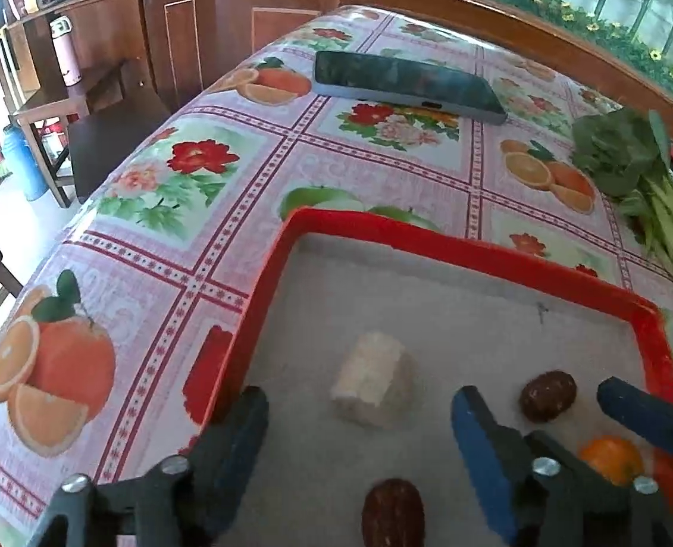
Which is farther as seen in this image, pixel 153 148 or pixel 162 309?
pixel 153 148

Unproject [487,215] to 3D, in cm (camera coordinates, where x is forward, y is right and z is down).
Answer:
(20.3, 9.0, -3.5)

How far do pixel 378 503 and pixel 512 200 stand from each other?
196 mm

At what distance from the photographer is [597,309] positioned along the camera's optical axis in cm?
15.4

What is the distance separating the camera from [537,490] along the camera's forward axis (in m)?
0.06

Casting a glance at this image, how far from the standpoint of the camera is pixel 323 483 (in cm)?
11.4

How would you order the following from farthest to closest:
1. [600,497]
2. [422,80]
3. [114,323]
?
[422,80], [114,323], [600,497]

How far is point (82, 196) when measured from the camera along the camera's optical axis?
0.57 meters

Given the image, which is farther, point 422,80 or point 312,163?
point 422,80

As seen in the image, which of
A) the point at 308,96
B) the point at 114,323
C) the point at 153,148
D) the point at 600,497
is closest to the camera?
the point at 600,497

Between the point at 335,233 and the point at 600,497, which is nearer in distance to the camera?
the point at 600,497

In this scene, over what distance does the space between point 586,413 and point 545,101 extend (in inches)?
13.28

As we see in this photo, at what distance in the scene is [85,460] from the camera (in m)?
0.10

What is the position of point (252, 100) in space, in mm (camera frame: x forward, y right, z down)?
(239, -62, -125)

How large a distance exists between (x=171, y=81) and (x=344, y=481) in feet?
4.54

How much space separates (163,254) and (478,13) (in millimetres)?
1090

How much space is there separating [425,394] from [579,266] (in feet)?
0.45

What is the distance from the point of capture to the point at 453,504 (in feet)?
0.37

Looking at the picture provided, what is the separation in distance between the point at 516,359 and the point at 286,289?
0.351 feet

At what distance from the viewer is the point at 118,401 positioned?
119 millimetres

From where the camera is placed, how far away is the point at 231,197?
0.18 meters

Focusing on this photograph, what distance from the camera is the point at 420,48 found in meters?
0.34

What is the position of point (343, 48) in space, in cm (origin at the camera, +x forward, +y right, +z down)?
(31.5, 0.3, -22.5)
